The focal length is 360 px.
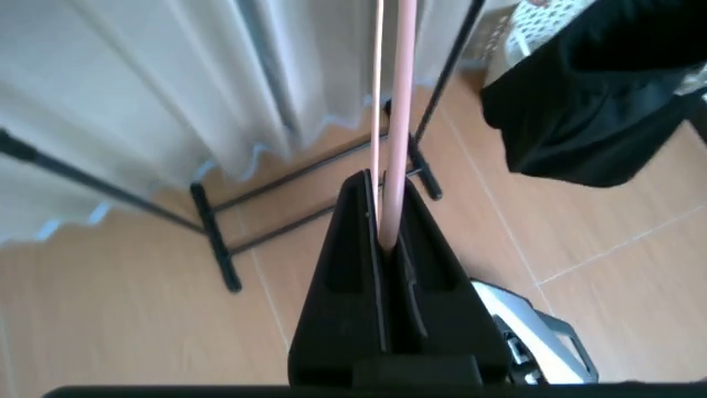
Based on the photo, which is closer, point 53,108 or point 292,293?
point 53,108

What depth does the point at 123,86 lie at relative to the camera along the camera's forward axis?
0.77 meters

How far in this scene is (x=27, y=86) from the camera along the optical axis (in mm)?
652

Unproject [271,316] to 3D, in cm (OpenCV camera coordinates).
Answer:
(-25.7, 38.6, 117.9)

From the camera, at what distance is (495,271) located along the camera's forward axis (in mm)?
1219

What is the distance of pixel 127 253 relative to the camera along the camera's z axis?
1.24 metres

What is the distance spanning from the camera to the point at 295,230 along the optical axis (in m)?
1.25

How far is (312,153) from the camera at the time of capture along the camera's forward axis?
1.33 metres

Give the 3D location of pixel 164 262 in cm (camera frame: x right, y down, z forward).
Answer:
(-63.0, 21.8, 122.4)

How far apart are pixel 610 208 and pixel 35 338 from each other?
197.8cm

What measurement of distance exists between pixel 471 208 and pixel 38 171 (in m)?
1.25

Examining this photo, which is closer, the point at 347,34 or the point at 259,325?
the point at 347,34

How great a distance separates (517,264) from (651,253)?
0.47 m

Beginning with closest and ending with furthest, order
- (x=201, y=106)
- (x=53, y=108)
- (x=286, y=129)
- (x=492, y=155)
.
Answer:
(x=53, y=108), (x=201, y=106), (x=286, y=129), (x=492, y=155)

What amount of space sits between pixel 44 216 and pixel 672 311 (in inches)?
80.12

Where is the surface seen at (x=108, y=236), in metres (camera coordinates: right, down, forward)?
(-0.839, 0.132, 1.254)

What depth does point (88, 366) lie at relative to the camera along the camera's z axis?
113.4cm

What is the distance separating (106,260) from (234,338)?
524 millimetres

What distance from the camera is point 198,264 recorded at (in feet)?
4.01

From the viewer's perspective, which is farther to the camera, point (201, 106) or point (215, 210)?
point (215, 210)

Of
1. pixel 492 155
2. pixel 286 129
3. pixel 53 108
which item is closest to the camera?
pixel 53 108

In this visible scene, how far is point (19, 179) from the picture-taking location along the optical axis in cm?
88.0

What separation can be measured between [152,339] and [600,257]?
1509 millimetres
